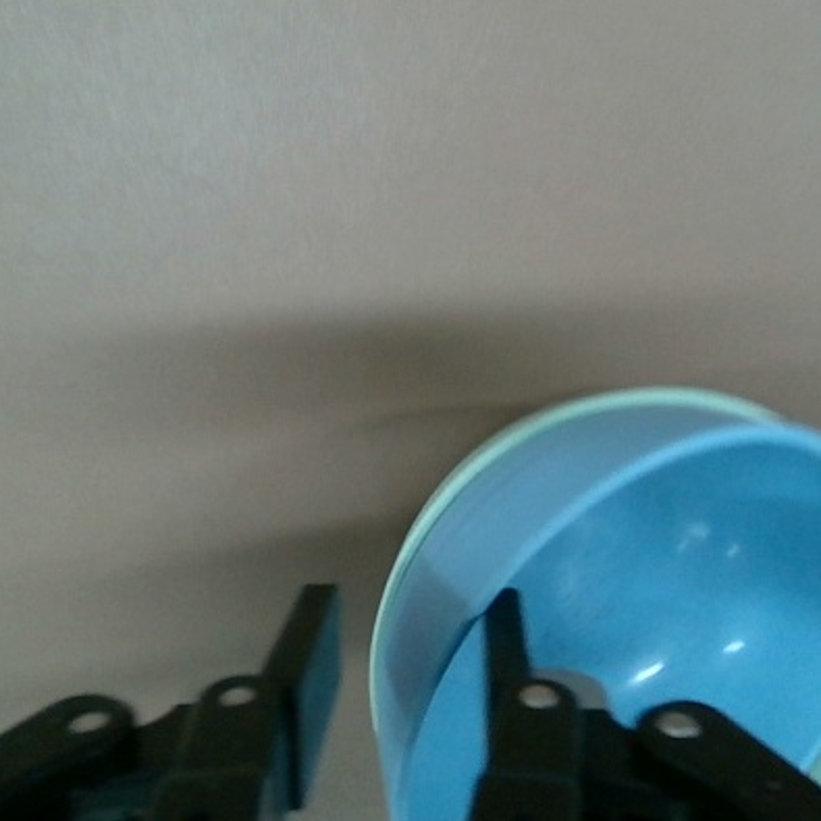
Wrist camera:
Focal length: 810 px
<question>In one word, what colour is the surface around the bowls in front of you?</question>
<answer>Grey</answer>
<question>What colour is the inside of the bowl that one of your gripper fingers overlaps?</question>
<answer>Bright blue</answer>
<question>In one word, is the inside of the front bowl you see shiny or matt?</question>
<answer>Shiny</answer>
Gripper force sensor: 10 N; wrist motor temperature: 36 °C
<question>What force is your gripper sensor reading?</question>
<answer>10 N</answer>
<question>I need the offset from my fingertips to the matt pale green bowl at (618, 412) along my own left/right, up/down and forward/back axes. Tell me briefly.</question>
<answer>56 millimetres right, 33 millimetres up and 72 millimetres forward.</answer>
